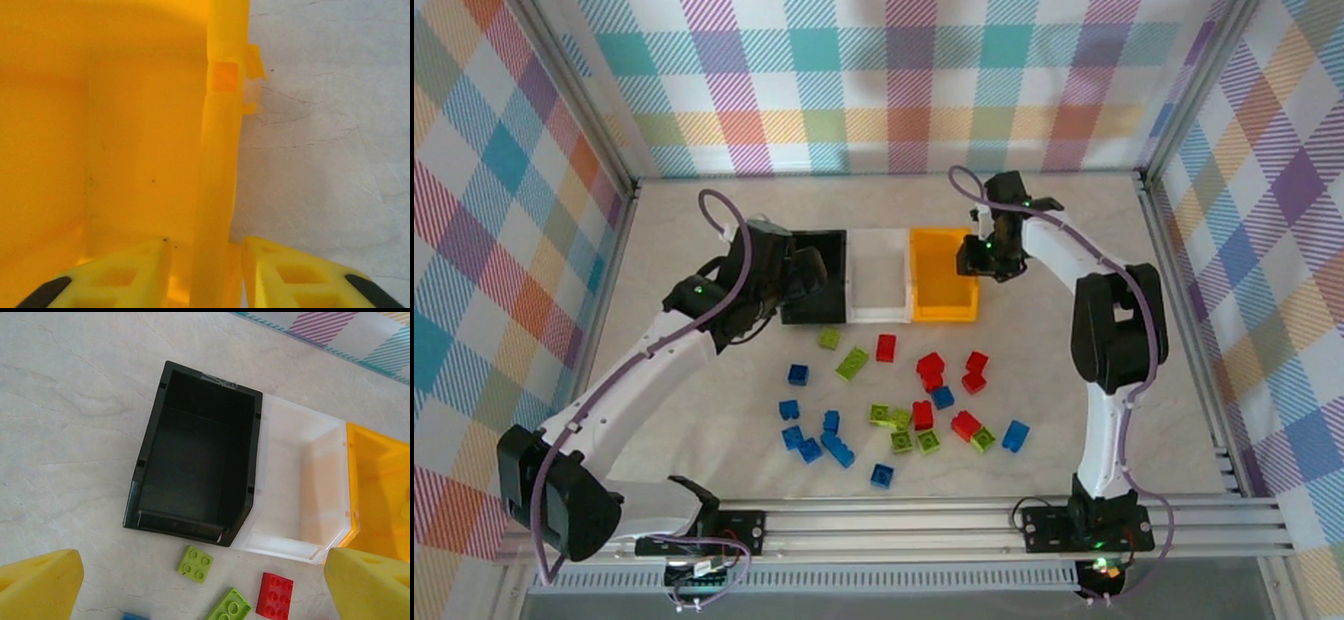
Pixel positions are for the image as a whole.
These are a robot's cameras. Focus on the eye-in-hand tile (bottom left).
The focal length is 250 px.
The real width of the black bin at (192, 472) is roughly 11.8 centimeters.
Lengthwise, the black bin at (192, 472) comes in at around 18.1 centimeters.
